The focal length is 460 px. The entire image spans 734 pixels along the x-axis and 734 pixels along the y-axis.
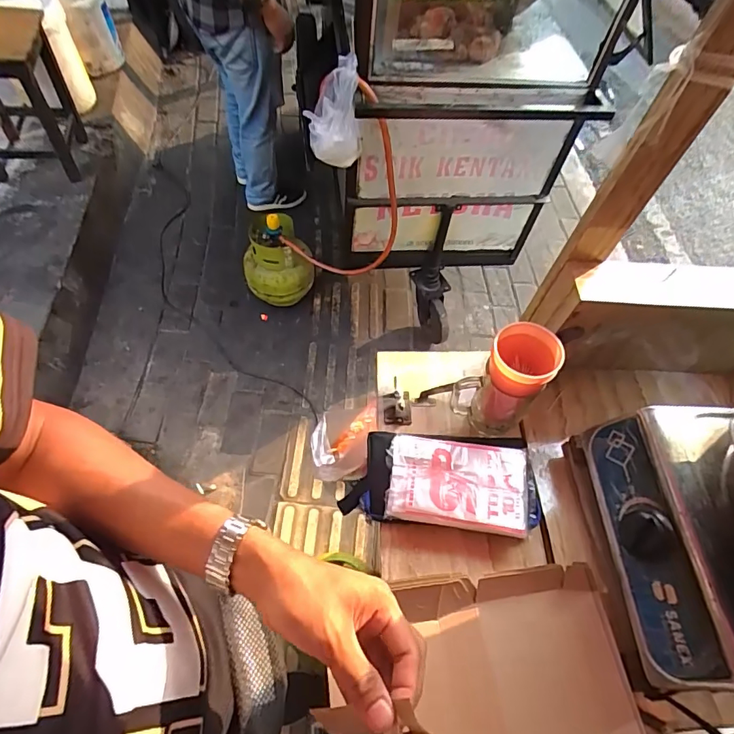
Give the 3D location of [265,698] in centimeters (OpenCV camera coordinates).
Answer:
(-9.7, 31.5, 43.4)

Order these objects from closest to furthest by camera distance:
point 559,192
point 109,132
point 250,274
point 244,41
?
1. point 244,41
2. point 250,274
3. point 109,132
4. point 559,192

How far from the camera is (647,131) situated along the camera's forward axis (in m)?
0.398

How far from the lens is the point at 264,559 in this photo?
1.094 feet

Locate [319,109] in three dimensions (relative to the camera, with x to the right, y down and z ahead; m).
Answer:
(-0.105, -0.572, 1.017)

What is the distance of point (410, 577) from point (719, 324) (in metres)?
0.481

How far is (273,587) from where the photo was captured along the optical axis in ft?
1.063

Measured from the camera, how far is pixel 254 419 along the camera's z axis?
1499 millimetres

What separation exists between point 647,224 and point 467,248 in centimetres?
128.9

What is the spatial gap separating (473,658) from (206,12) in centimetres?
157.4

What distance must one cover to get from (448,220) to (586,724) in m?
1.174

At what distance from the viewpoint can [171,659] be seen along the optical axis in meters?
0.339

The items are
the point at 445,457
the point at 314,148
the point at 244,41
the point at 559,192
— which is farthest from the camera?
the point at 559,192

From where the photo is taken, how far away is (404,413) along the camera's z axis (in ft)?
2.082

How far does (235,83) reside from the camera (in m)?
1.472

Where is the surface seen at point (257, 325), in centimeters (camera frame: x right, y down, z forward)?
(-40.5, -15.4, 169.3)

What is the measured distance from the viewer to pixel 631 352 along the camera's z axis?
642 mm

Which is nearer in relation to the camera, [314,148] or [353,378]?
[314,148]

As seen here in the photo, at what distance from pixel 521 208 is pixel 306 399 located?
0.876m

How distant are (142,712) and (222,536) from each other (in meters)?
0.114

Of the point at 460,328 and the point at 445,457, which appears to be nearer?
the point at 445,457

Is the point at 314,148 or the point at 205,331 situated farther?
the point at 205,331

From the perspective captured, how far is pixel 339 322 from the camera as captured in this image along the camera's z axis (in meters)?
1.680
